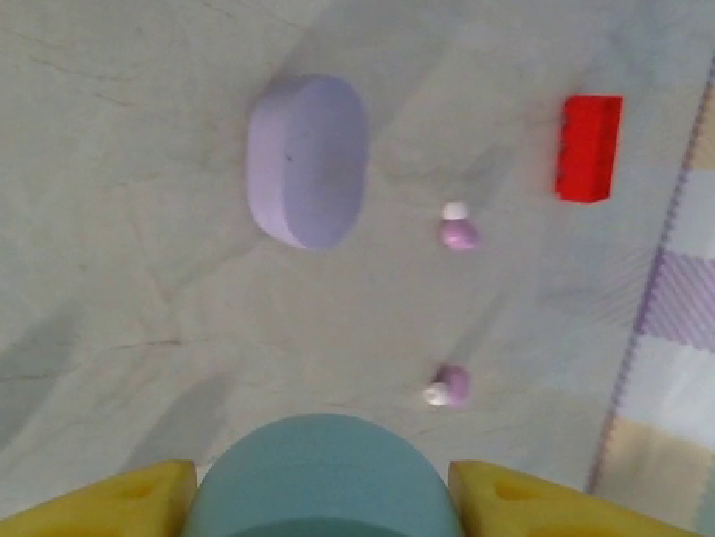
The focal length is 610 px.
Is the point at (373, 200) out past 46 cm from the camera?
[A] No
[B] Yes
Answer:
A
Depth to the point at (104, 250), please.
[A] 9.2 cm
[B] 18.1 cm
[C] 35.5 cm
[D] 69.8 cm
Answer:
B
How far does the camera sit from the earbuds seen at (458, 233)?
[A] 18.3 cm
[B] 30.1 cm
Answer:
B
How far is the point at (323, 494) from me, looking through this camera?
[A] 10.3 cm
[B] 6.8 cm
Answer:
B
